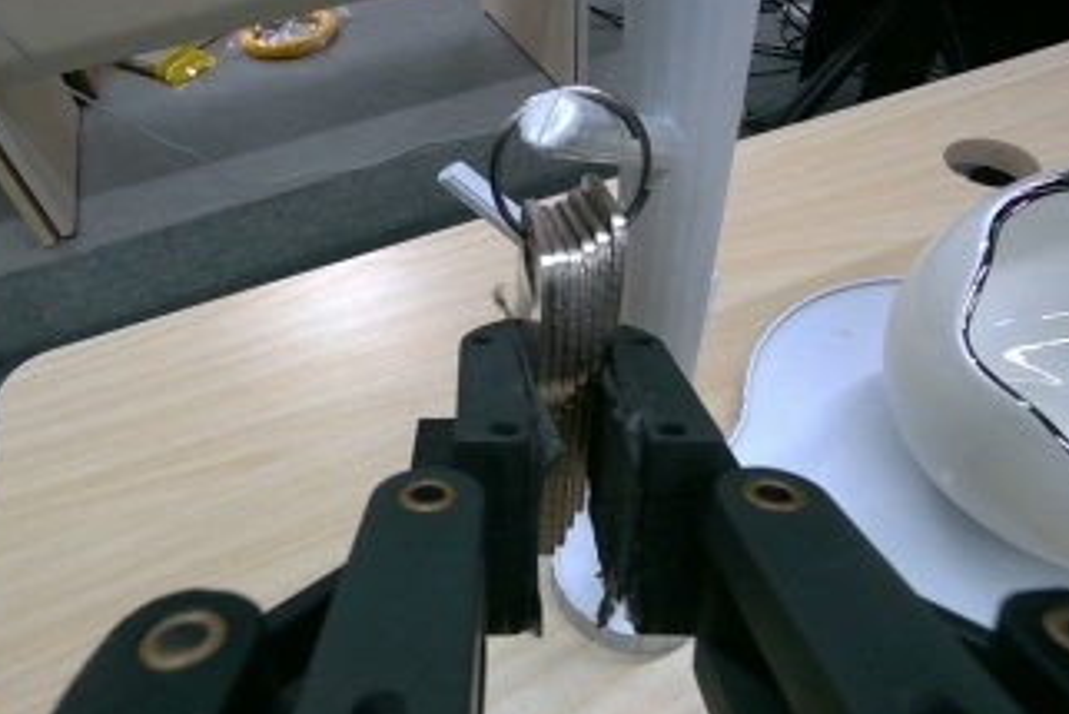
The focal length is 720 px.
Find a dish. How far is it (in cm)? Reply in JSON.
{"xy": [818, 360], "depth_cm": 31.1}
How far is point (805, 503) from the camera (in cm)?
6.9
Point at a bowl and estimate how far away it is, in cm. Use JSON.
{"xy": [1044, 350], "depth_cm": 26.5}
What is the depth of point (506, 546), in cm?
7.8
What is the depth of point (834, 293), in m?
0.338
